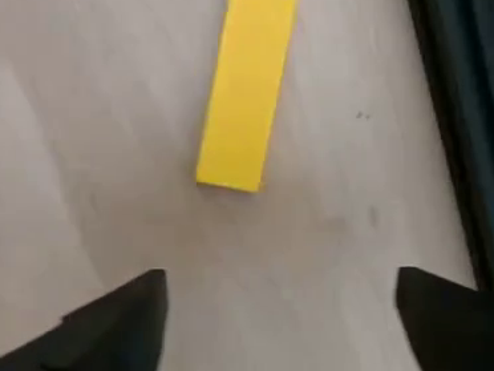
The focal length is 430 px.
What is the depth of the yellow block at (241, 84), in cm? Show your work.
Actual size ≈ 2.5 cm
Endpoints: (213, 79), (277, 92)
Size in pixels = sqrt((277 - 213)^2 + (92 - 79)^2) = 65 px
Depth = focal length * actual size / size in pixels = 430 * 2.5 / 65 = 16.5 cm
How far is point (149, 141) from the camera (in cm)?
17.7
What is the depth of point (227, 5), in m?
0.160
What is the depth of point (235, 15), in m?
0.159
